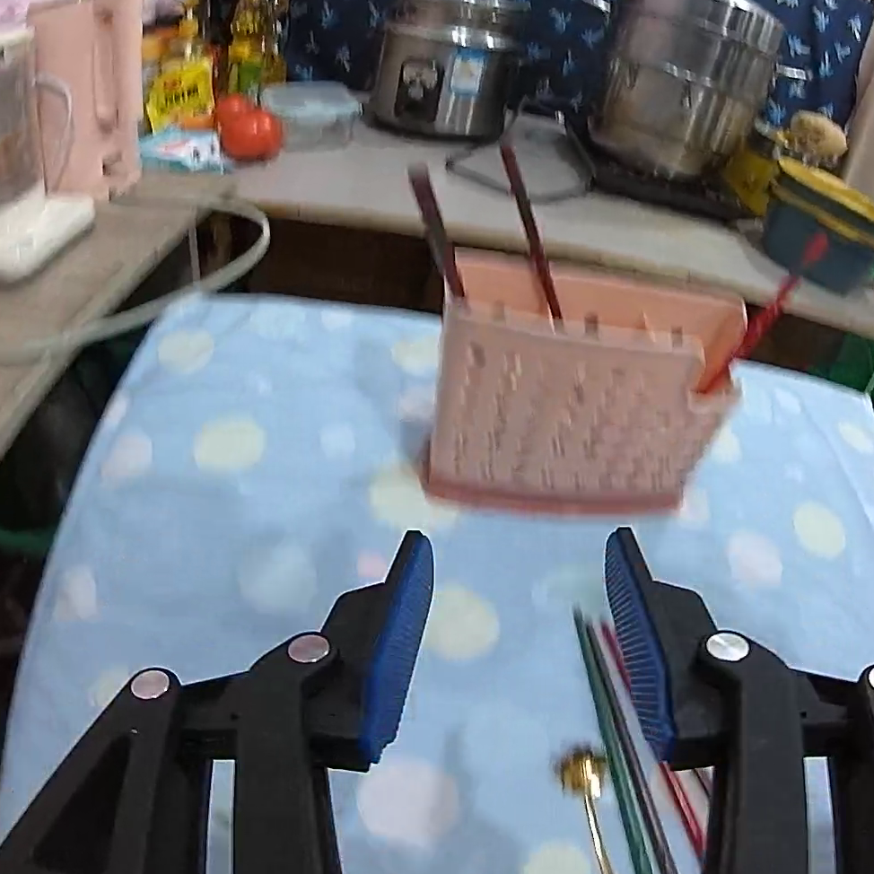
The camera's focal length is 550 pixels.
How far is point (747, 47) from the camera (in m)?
0.63
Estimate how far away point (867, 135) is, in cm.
88.4
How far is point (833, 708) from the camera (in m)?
0.06
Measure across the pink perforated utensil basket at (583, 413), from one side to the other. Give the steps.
Real span ≈ 15.4 cm
Edges: (573, 511), (600, 272)
Span in pixels = sqrt((600 - 573)^2 + (511 - 272)^2) = 241 px
